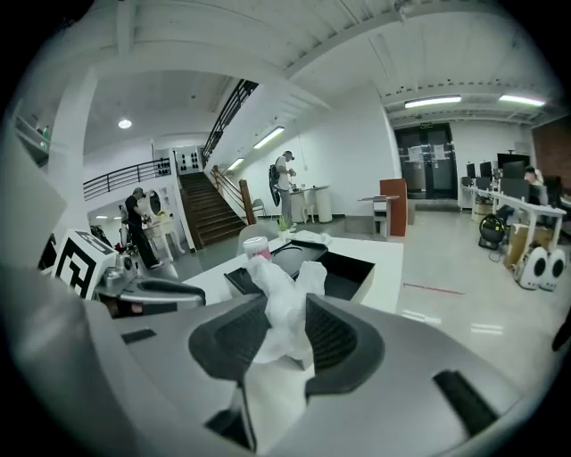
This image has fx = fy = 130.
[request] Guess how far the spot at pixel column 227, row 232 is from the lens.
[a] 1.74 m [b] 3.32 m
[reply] b
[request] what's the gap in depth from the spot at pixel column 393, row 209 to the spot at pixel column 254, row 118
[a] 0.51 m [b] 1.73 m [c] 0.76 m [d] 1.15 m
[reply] a
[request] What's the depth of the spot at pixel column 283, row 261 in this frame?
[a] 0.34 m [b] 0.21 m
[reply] a
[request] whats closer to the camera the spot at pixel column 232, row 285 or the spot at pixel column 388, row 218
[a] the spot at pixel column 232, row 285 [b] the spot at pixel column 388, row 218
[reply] a
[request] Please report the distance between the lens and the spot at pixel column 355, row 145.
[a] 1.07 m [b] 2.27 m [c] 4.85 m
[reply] b
